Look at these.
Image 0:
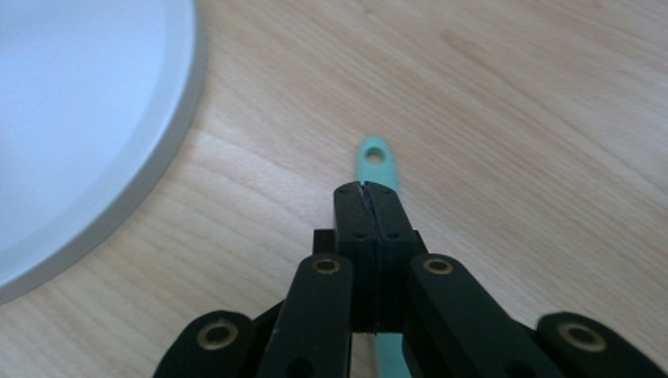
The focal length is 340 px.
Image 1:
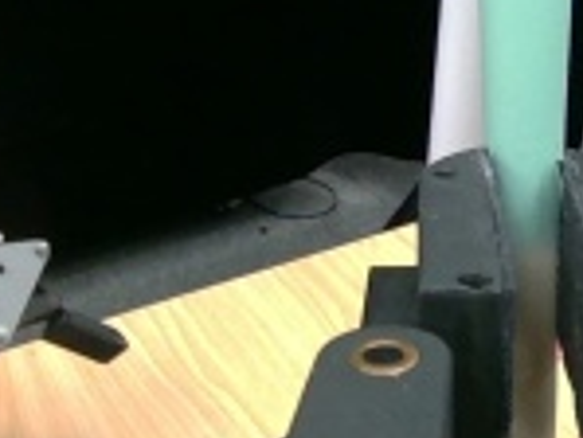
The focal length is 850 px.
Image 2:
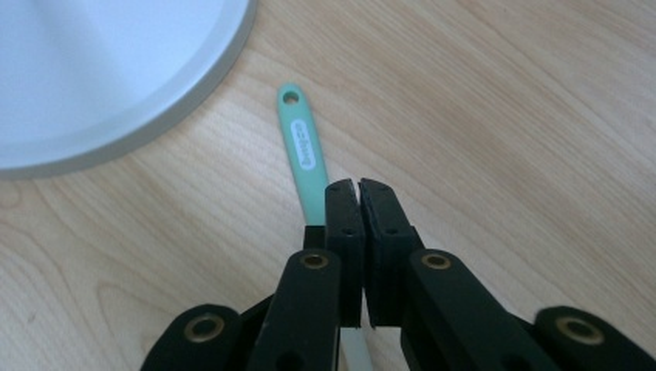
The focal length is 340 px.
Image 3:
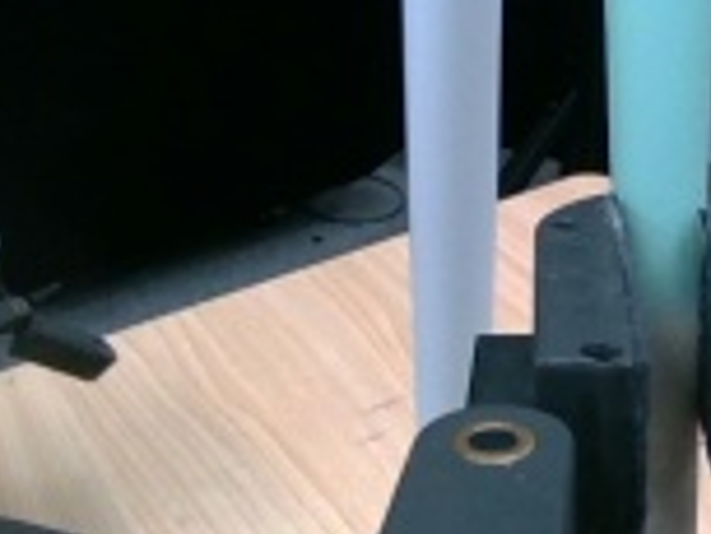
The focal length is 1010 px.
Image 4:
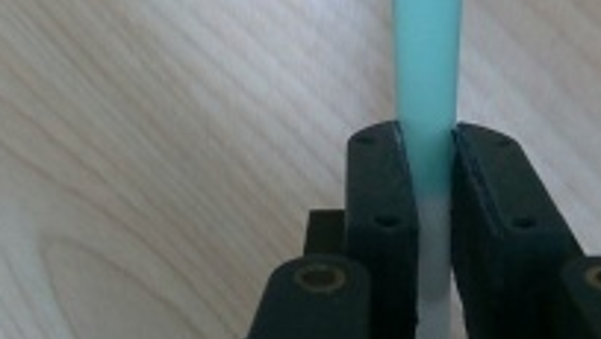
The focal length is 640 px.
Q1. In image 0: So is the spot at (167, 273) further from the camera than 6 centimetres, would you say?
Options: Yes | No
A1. Yes

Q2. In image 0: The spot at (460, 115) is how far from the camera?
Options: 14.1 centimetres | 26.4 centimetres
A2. 14.1 centimetres

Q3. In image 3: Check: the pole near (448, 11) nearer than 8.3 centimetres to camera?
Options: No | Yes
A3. No

